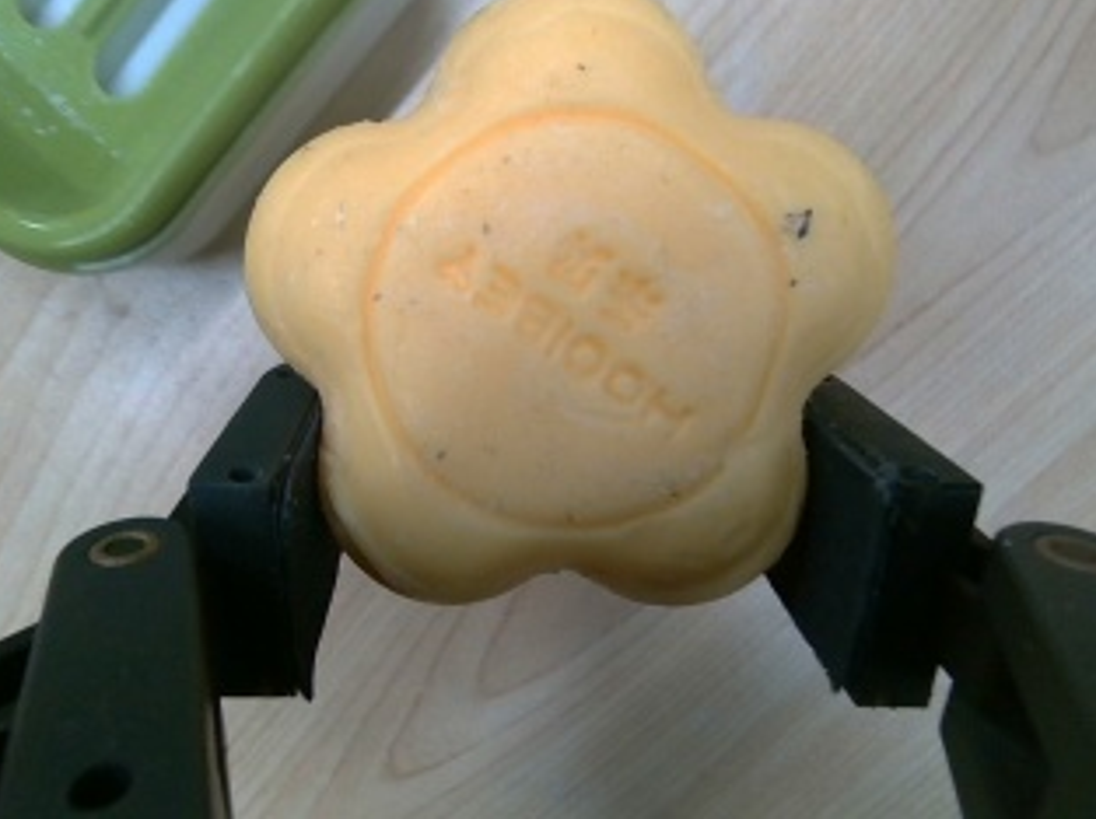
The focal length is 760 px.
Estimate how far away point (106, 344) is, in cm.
15.2
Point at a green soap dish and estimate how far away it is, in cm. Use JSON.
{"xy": [92, 106], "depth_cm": 13.4}
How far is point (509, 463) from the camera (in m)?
0.07
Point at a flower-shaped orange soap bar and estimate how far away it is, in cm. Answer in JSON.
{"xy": [572, 264], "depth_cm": 6.1}
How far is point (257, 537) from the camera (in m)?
0.07
